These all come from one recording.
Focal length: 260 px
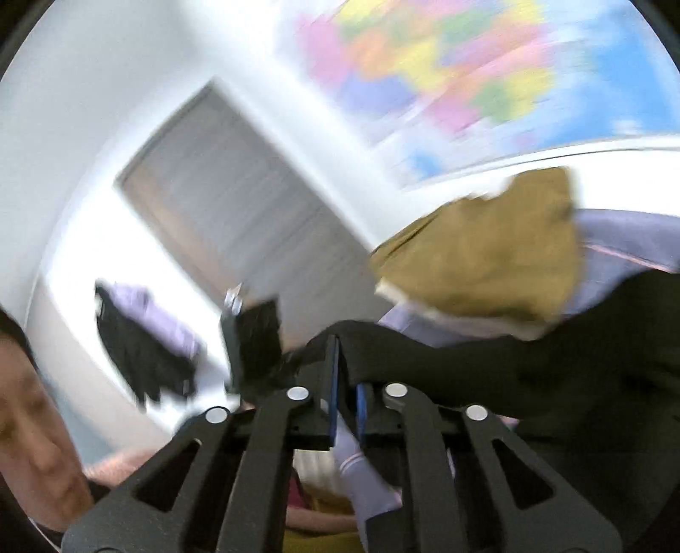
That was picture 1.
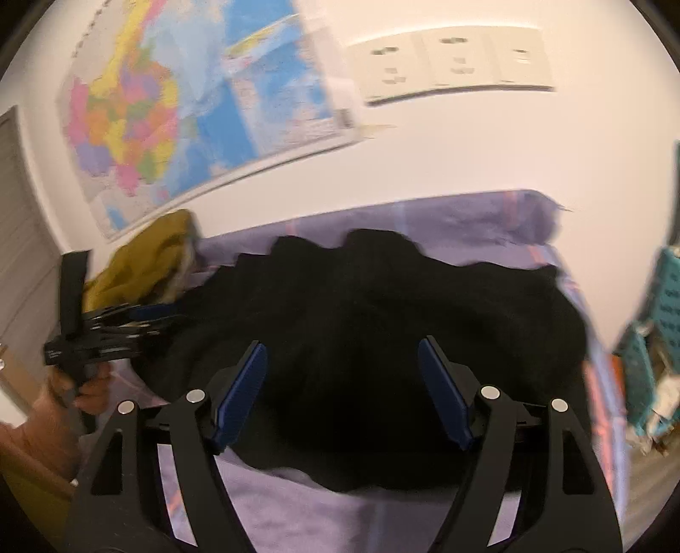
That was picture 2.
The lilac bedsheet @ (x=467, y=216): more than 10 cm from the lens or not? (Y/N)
Y
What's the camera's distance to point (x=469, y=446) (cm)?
Roughly 5.5 cm
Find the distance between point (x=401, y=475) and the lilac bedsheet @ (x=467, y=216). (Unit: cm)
Roughly 30.8 cm
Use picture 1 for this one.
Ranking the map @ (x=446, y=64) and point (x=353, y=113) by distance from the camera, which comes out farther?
Point (x=353, y=113)
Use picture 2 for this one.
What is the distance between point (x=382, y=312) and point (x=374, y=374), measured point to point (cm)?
Roughly 5.0 cm
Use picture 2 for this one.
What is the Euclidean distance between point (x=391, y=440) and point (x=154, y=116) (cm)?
Roughly 57.4 cm
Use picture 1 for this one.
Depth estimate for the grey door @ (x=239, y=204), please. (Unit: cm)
Roughly 135.4 cm
